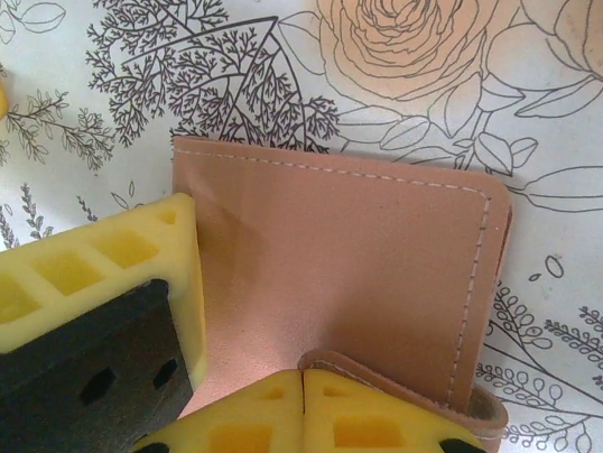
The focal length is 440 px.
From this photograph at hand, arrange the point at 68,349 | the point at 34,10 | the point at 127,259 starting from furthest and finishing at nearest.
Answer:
the point at 34,10 > the point at 127,259 > the point at 68,349

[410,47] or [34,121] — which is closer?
[410,47]

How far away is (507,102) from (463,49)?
1.3cm

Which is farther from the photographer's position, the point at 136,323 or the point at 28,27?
the point at 28,27

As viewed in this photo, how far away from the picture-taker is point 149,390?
0.077 m

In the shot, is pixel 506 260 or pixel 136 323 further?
pixel 506 260

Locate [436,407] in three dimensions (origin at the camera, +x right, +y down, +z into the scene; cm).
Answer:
(2.6, 3.4, 8.3)

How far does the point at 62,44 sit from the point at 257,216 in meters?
0.086

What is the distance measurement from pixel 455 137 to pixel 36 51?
5.10 inches

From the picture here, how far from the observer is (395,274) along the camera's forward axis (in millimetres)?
89

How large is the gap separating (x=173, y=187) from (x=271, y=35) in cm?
4.5

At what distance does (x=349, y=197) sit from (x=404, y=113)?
2.1cm

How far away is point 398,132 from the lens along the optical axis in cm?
9.1

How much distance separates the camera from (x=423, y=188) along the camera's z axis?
0.084 metres

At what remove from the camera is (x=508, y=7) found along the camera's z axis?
0.078 metres

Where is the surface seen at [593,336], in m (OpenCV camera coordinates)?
(0.055, 0.021, 0.083)

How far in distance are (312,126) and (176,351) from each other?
0.056 metres

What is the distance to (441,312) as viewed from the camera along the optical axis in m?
0.086

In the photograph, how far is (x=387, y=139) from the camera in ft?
0.303

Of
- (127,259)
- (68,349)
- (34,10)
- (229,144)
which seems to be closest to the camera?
(68,349)

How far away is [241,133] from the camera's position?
0.108 metres

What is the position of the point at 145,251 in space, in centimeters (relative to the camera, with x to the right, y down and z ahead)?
(-3.0, 0.5, 8.5)

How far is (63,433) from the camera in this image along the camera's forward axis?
0.200 ft
